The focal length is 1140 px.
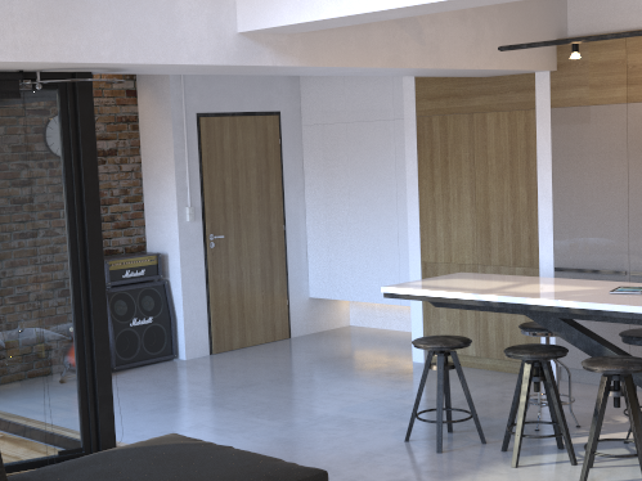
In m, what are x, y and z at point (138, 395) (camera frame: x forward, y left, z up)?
(8.51, 1.38, -1.17)

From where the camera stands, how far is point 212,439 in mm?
7144

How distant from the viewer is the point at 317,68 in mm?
6656

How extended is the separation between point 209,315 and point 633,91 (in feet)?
13.6

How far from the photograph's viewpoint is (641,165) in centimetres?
781

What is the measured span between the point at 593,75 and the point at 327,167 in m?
3.21

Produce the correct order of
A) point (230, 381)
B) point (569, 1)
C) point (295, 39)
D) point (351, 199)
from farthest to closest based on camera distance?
point (351, 199)
point (230, 381)
point (569, 1)
point (295, 39)

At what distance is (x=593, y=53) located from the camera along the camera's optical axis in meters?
7.99

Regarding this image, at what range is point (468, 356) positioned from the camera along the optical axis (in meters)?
9.03

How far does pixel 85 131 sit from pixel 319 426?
2.57m

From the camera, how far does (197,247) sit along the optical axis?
9.92m

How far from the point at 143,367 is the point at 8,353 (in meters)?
3.79

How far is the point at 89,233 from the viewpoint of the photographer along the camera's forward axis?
5.99 meters

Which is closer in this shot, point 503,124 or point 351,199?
point 503,124

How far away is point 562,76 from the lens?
26.8ft

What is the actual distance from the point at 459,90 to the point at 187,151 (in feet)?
8.02

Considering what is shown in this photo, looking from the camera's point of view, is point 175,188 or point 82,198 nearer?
point 82,198

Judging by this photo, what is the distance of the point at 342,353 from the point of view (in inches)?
389

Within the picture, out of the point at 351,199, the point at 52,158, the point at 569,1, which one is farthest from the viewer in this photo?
the point at 351,199

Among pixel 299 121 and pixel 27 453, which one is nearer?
pixel 27 453

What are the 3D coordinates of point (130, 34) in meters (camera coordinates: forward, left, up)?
(5.54, 0.93, 1.00)

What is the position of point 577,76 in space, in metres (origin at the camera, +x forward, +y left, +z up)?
(8.09, -1.79, 1.15)

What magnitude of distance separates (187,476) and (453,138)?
16.7ft
